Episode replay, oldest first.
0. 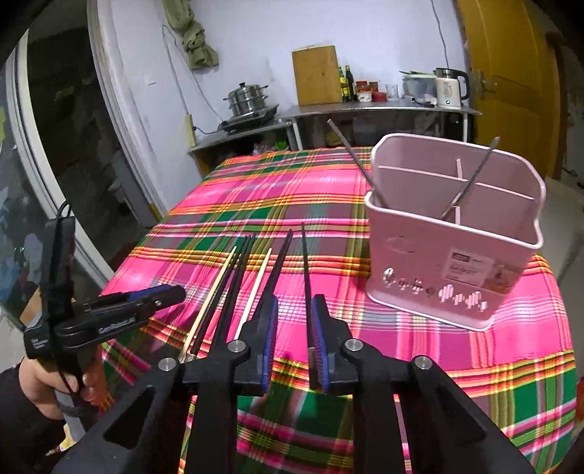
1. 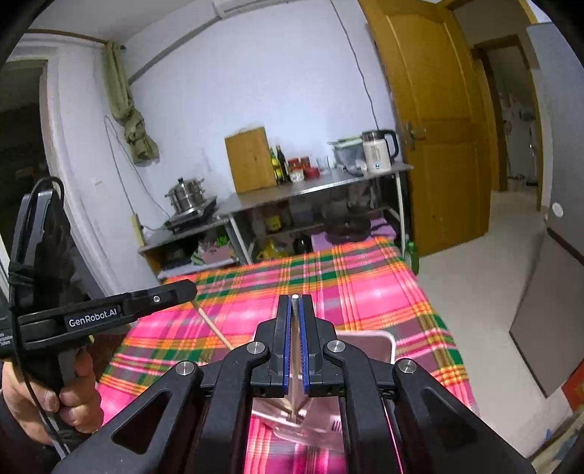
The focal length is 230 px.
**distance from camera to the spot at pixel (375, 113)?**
56.1 inches

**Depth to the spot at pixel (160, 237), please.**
54.8 inches

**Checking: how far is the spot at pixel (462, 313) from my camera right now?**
38.4 inches

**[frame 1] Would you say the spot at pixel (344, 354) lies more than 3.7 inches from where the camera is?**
No

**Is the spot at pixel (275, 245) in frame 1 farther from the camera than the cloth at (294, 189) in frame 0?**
Yes

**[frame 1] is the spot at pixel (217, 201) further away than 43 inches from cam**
Yes

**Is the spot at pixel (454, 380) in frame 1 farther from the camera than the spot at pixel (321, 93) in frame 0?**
No

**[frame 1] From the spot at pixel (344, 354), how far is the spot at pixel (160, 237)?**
63.3 inches

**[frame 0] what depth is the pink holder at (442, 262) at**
5.7 inches

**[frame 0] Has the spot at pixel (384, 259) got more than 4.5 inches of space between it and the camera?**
Yes

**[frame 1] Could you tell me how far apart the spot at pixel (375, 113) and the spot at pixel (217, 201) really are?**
53.6 inches

